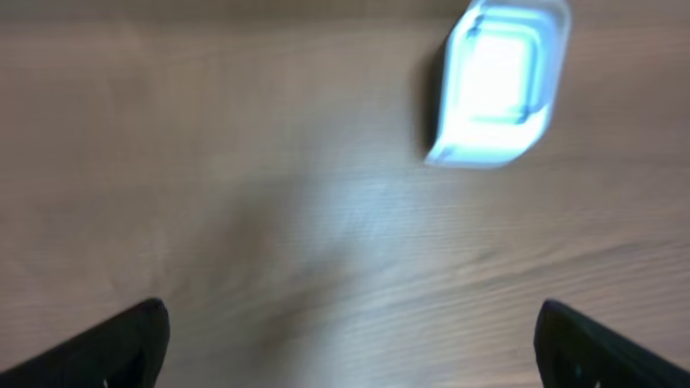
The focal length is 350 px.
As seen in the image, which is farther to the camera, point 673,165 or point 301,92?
point 673,165

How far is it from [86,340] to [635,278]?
0.465 metres

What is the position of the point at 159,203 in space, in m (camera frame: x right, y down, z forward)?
(-0.178, 0.008, 0.329)

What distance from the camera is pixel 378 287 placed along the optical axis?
0.340 meters

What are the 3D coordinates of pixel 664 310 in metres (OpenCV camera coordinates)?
(0.333, 0.122, 0.364)

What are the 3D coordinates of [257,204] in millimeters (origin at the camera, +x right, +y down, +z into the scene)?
(-86, 9, 337)

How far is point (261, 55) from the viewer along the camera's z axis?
34.9cm

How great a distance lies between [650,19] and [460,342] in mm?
414

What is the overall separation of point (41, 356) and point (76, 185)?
327mm

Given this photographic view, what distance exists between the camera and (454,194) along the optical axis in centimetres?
35.4

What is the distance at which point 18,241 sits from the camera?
1.035 feet

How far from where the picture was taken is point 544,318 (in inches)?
3.47

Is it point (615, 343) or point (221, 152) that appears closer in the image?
point (615, 343)

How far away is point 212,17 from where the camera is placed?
0.348 meters

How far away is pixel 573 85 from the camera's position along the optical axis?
376 millimetres

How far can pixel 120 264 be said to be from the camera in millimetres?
321

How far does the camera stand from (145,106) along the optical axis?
0.335m

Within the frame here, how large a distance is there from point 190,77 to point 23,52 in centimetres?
15.5

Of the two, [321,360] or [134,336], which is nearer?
[134,336]

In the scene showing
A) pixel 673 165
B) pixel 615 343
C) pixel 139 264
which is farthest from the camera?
pixel 673 165

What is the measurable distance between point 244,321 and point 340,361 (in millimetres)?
98

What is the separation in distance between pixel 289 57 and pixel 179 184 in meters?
0.165

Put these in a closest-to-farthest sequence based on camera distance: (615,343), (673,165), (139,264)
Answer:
(615,343) → (139,264) → (673,165)
